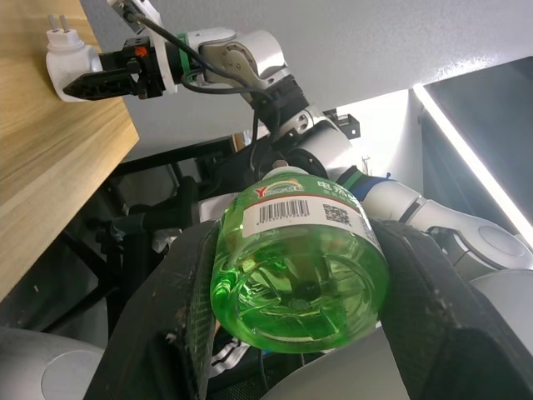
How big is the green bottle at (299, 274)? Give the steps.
Physical span ≈ 4.7 cm
Opposite edges: (285, 351), (318, 179)
Span in pixels = √((318 - 285)² + (351 - 179)²) = 175 px
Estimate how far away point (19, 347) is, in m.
0.28
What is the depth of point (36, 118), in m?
0.29
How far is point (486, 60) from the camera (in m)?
0.88
